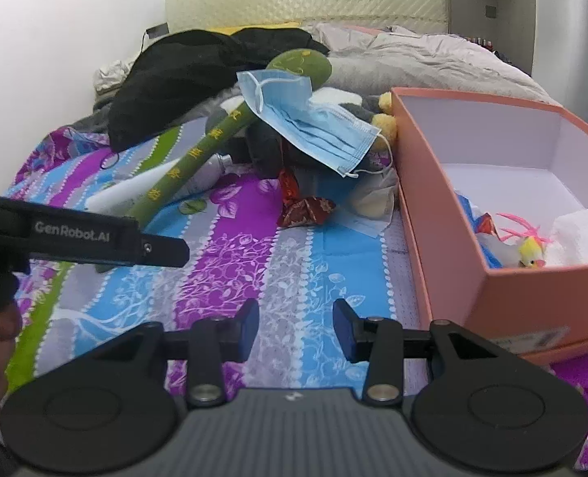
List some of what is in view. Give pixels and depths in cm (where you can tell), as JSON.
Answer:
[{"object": "pink box", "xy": [445, 209], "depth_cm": 17.2}, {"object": "grey duvet", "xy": [433, 67]}, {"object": "white tube", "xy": [127, 193], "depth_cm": 37.6}, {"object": "long green plush stick", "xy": [193, 161], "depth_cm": 35.9}, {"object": "red shiny pouch", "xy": [303, 205], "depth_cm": 34.4}, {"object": "blue face mask", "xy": [311, 120], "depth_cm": 33.3}]

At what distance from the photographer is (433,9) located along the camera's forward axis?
52.81 inches

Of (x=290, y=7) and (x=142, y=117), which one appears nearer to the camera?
(x=142, y=117)

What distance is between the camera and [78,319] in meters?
0.247

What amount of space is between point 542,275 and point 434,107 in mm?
332

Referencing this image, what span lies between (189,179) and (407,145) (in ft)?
0.858

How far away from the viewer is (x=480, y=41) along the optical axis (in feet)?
4.531

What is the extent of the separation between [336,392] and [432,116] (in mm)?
417

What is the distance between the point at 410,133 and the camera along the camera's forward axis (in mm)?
265

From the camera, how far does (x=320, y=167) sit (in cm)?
40.0

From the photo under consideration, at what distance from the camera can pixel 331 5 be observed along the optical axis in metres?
1.419

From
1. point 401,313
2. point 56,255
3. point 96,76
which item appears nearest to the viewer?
point 56,255

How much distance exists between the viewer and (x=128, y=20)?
1432 millimetres

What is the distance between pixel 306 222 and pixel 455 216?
212 millimetres

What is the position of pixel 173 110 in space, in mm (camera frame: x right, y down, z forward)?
(-270, -284, 594)

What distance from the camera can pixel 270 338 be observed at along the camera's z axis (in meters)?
0.233

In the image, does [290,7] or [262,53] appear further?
[290,7]

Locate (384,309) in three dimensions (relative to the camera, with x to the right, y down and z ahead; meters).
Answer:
(0.076, 0.060, 0.243)
